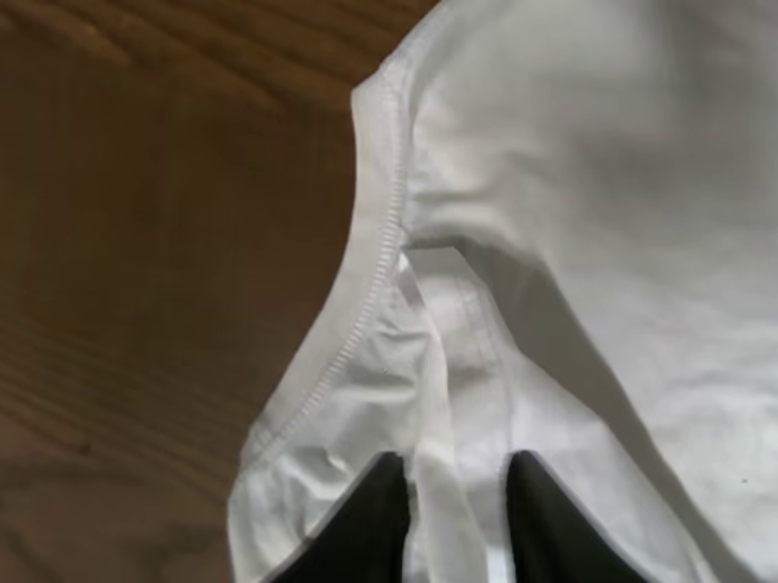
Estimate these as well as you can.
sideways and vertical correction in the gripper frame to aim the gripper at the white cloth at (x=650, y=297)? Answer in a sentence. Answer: It's 0.081 metres right and 0.026 metres down in the gripper's frame.
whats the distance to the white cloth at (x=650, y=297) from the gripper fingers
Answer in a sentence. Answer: The white cloth is 0.151 metres away.
